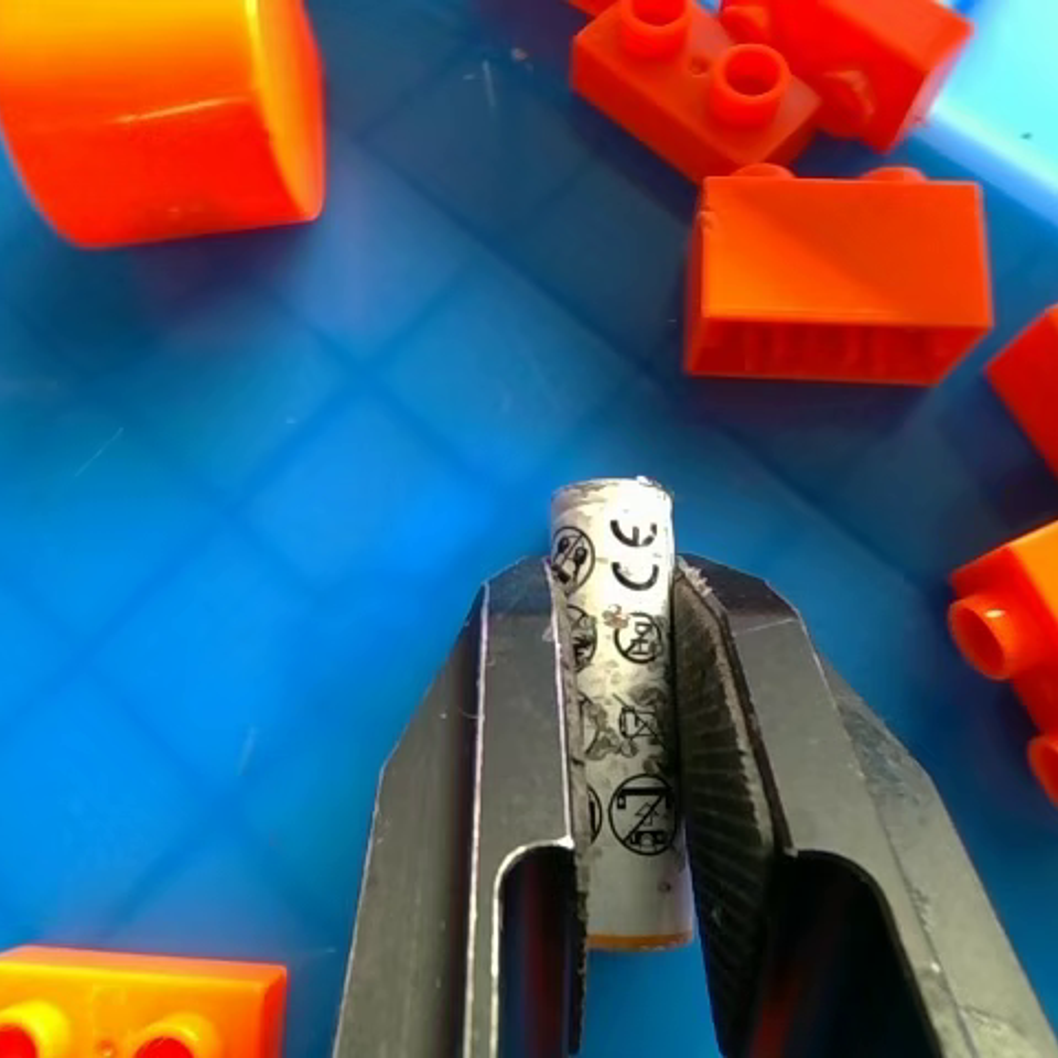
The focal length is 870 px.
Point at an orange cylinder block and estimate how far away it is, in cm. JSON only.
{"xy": [155, 113], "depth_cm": 9.8}
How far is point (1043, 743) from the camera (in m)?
0.09
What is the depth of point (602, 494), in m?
0.10
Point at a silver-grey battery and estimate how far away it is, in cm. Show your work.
Position in the image: (616, 662)
Edge pixels: (607, 479), (631, 943)
Apparent size = √((631 - 607)² + (943 - 479)²) = 465 px
Actual size ≈ 4.7 cm
Depth = focal length × actual size / apparent size = 870 × 4.7 / 465 = 8.8 cm
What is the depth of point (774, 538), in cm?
11.1
